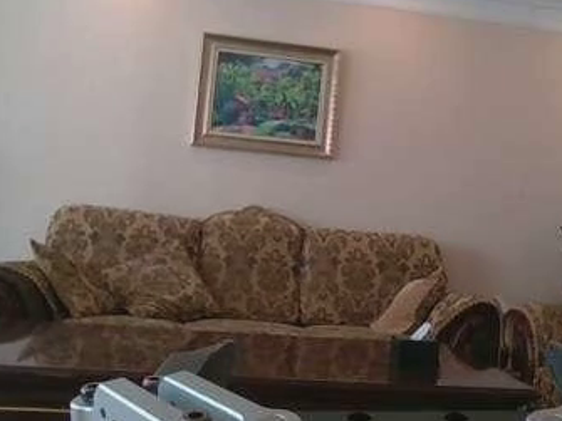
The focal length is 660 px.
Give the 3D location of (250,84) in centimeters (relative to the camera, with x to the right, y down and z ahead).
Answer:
(-16.4, -71.1, 375.1)

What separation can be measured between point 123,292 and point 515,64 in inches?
101.92

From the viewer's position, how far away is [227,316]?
3.32m

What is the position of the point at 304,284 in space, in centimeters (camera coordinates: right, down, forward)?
(12.6, 37.9, 339.8)

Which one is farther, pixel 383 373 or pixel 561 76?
pixel 561 76

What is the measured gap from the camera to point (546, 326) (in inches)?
99.00

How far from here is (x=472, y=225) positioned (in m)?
3.78

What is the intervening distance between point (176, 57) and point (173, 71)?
0.08 m

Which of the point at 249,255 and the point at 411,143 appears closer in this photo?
the point at 249,255

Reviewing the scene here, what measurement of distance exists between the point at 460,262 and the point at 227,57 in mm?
1781

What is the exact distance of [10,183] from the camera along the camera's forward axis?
367.6 cm

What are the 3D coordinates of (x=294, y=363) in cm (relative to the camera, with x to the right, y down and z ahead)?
(4.0, 42.8, 185.6)

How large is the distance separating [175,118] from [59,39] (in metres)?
0.75

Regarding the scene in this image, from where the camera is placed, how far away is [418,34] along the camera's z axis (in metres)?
3.83

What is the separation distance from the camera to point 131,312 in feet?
10.03

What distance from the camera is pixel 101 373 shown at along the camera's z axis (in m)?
1.57

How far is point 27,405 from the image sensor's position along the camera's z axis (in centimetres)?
161.9

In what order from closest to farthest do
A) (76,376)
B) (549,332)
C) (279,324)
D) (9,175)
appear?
(76,376) < (549,332) < (279,324) < (9,175)

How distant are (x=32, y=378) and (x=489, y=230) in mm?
2845

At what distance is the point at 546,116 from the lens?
3837mm

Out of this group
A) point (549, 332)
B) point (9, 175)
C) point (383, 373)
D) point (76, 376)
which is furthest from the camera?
point (9, 175)

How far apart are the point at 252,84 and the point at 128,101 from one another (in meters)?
0.68

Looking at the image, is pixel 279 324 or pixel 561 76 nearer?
pixel 279 324
